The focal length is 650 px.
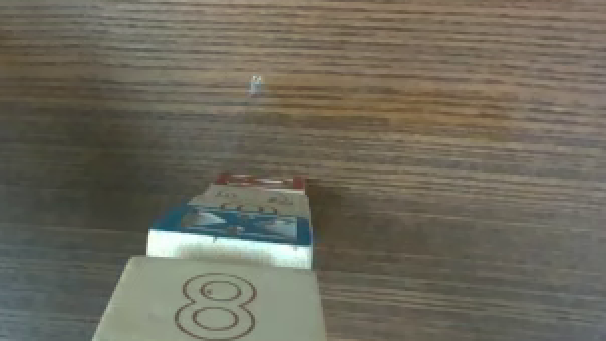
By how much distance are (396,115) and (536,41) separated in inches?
2.02

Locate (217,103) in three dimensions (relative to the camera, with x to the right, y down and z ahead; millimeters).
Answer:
(-31, -24, 232)

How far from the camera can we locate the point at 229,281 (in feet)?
0.33

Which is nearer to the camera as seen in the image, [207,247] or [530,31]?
[207,247]

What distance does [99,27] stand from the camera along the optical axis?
229 mm

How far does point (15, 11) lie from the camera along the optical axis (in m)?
0.23

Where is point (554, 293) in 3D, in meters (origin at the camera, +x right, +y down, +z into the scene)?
(0.086, 0.043, 0.240)

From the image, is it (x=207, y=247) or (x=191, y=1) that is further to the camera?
(x=191, y=1)

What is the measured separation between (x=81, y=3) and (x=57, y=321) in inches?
4.80

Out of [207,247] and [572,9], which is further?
[572,9]

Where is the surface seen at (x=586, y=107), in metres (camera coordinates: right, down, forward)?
(0.093, -0.021, 0.232)

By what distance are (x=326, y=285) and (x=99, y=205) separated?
0.09 meters

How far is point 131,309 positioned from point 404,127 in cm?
15.9

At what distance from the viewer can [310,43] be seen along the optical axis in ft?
0.75

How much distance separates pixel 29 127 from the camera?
0.23 m

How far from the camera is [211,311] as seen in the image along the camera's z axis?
9.1 centimetres

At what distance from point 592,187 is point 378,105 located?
7.7 centimetres

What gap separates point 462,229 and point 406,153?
0.109ft

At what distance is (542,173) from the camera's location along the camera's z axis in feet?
0.77

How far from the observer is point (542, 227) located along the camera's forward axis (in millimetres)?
237

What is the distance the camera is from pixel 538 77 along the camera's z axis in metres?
0.23
